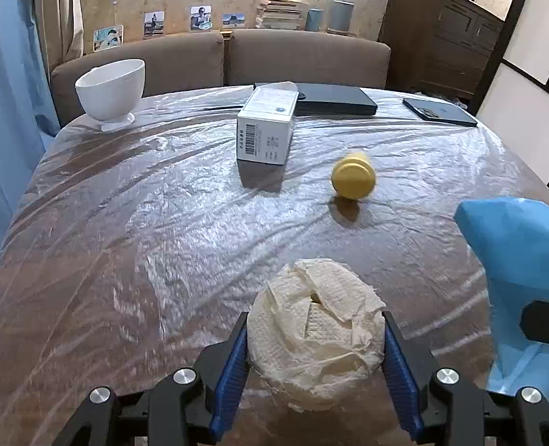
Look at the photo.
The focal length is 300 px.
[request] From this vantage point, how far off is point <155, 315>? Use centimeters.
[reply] It's 17.0 cm away.
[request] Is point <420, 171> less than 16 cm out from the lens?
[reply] no
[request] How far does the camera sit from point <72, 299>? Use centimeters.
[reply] The camera is 16.9 cm from point <72, 299>.
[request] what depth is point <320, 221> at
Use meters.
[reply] Somewhere near 0.234 m.
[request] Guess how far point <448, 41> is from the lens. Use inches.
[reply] It's about 56.5 in away.
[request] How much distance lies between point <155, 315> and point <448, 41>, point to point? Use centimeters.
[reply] I'd say 215.3 cm.
